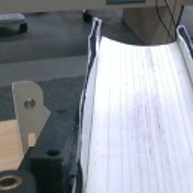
**Question:** Please compare the spot at pixel <168, 153> and the spot at pixel <162, 66> and say which is nearer to the camera.
[A] the spot at pixel <168, 153>
[B] the spot at pixel <162, 66>
**Answer:** [A] the spot at pixel <168, 153>

**Question:** camera distance: the lined page block @ <151, 177> less than the spot at pixel <59, 69>?
[A] Yes
[B] No
**Answer:** [A] Yes

**Question:** Is the spot at pixel <85, 45> nearer the camera than the spot at pixel <124, 90>, or is it the reverse?
[A] the spot at pixel <124, 90>
[B] the spot at pixel <85, 45>
**Answer:** [A] the spot at pixel <124, 90>

**Question:** Is the distance from the camera to the spot at pixel <103, 142> smaller than the distance from the camera to the spot at pixel <150, 3>?
[A] No
[B] Yes
**Answer:** [B] Yes

